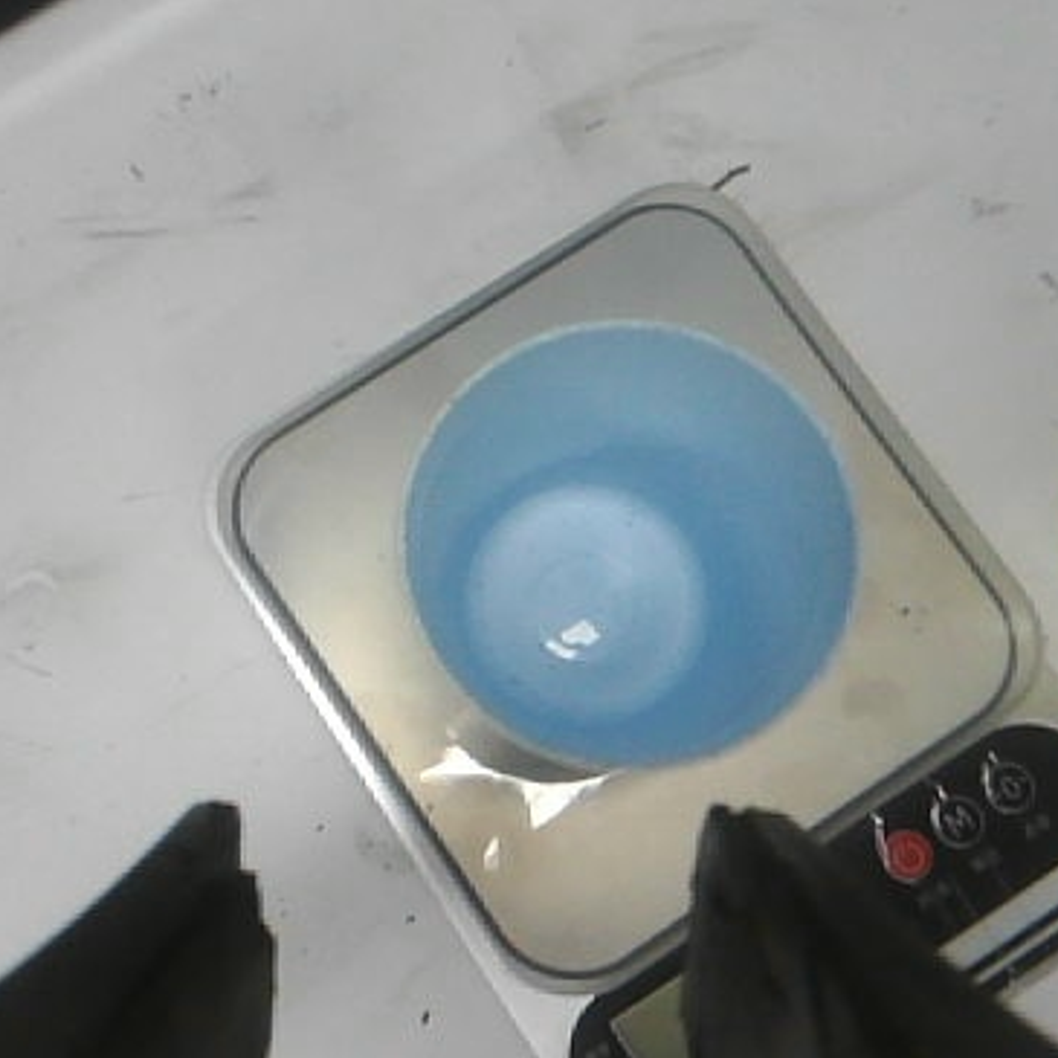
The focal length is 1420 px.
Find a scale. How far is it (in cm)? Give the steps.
Pixel: (929, 746)
Opposite edges: (416, 852), (955, 505)
Span in pixels = √((955 - 416)² + (852 - 505)²) = 641 px
True span ≈ 14.2 cm
Depth = focal length × true span / span in pixels = 1420 × 14.2 / 641 = 31.5 cm
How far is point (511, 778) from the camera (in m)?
0.305
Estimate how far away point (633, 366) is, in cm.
24.1
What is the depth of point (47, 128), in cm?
36.5
